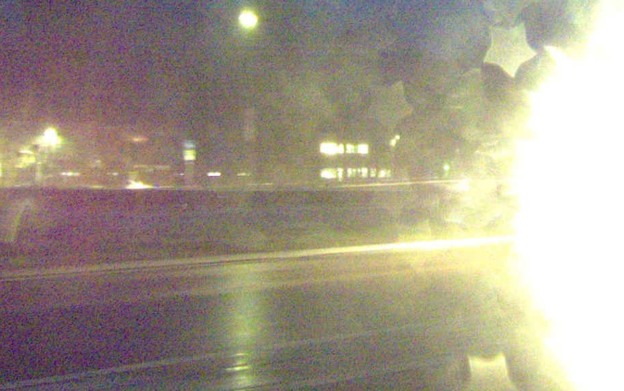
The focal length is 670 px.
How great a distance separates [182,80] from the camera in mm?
56118

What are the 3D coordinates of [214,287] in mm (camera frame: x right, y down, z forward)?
(-1250, 1138, 8756)

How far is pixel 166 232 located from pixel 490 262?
5740 mm

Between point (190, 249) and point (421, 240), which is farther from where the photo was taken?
point (421, 240)

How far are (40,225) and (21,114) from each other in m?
32.1

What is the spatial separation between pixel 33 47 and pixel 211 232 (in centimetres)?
3427

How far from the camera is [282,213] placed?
1500 centimetres

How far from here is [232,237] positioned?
12233 mm

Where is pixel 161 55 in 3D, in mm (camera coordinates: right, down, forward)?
(-12061, -10876, 53969)

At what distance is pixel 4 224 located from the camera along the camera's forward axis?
10.9 meters

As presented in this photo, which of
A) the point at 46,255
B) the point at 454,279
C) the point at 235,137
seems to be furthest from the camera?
the point at 235,137

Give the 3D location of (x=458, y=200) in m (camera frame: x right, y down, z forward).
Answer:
(4.36, 0.13, 19.70)

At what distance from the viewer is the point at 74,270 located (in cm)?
1011

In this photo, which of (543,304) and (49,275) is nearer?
(543,304)

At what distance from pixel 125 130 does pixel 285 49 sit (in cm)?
1728

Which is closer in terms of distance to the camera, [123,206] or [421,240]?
[421,240]

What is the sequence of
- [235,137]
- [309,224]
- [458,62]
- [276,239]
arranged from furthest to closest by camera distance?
[458,62], [235,137], [309,224], [276,239]

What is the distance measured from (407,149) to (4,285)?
59153mm

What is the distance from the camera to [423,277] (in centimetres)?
962

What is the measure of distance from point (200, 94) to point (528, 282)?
51.3 meters

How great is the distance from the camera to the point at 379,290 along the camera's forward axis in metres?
8.54

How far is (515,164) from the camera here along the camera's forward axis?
74.8 metres

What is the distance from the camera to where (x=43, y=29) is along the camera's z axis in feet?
134
